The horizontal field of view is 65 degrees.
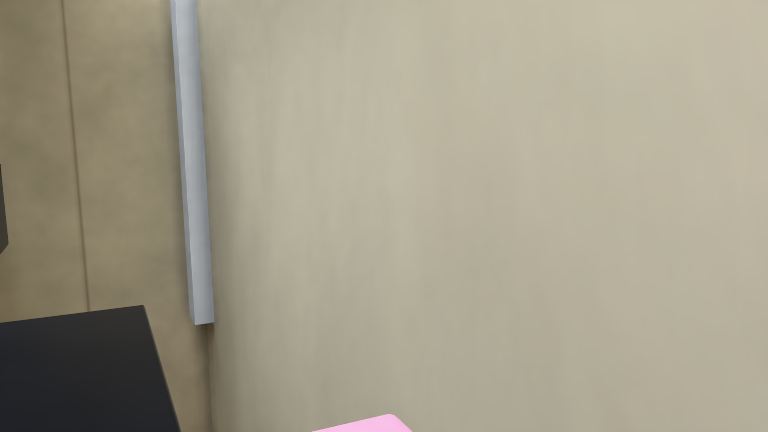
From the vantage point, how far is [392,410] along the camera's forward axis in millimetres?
491

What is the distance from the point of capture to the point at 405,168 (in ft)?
1.439

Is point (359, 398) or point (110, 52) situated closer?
point (359, 398)

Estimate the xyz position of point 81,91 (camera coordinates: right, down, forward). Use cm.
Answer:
(-61.7, -25.4, 124.0)

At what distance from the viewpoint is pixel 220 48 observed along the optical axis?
1.017 m

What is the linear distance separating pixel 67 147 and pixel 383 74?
3.327 feet

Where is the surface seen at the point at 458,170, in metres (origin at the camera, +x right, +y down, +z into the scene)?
(0.046, -0.028, 0.374)

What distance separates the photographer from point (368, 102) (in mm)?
489

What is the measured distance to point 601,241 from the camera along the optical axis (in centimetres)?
27.1

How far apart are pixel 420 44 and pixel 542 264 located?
0.585 feet

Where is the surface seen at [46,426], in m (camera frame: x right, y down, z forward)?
(-0.125, 0.078, 0.225)

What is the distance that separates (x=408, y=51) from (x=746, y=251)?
269mm

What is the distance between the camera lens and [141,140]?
129.9 cm

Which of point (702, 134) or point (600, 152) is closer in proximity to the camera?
point (702, 134)

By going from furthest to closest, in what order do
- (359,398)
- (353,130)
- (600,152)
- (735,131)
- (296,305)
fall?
(296,305) > (359,398) > (353,130) > (600,152) > (735,131)

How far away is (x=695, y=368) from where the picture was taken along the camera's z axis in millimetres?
232

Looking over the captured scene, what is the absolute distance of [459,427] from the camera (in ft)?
1.300

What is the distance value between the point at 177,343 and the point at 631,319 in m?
1.285

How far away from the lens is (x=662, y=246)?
242 mm

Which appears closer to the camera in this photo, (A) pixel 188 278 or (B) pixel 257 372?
(B) pixel 257 372

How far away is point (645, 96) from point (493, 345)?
0.559 feet

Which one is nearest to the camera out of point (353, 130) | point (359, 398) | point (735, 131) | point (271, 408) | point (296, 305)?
point (735, 131)

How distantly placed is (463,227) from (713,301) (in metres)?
0.169
